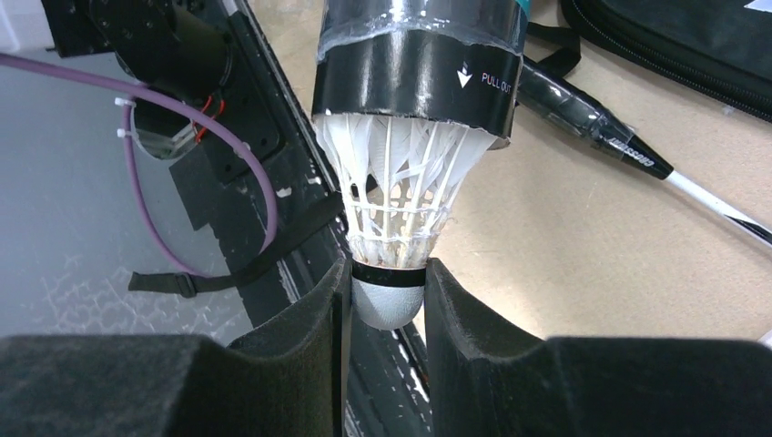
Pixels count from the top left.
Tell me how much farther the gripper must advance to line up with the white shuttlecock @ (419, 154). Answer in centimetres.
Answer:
0.8
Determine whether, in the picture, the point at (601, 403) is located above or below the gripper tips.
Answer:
below
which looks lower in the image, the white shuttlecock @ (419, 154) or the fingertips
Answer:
the fingertips
